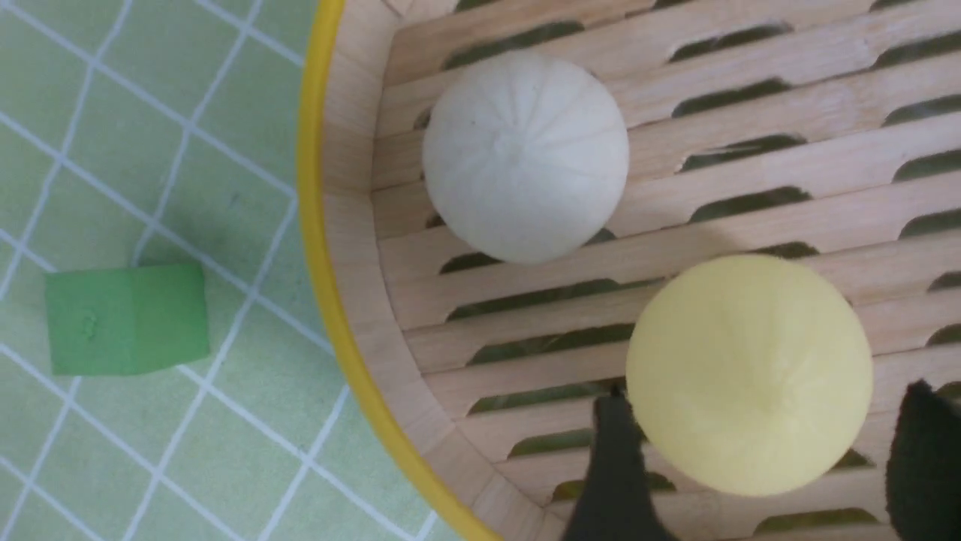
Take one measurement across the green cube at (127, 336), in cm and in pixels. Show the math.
True span ≈ 3.4 cm
Edge pixels: (123, 269), (130, 374)
Apparent span = √((130 − 123)² + (374 − 269)²) = 105 px
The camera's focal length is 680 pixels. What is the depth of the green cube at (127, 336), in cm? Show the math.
Distance = focal length × true span / apparent span = 680 × 3.4 / 105 = 22.0 cm
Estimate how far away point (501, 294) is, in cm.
19.8
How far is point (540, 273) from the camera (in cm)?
19.5
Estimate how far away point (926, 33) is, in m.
0.171
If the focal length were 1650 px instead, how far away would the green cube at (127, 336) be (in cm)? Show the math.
Distance = focal length × true span / apparent span = 1650 × 3.4 / 105 = 53.4 cm
